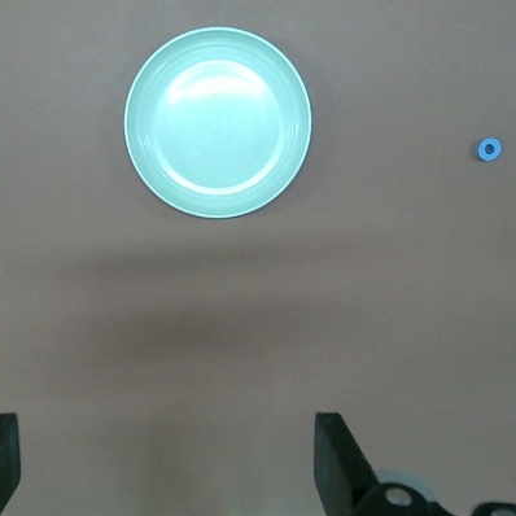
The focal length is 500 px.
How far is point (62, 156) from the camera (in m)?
0.566
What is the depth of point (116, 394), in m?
0.623
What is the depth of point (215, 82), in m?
0.543
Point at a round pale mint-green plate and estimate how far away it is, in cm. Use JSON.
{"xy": [217, 118], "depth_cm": 55.0}
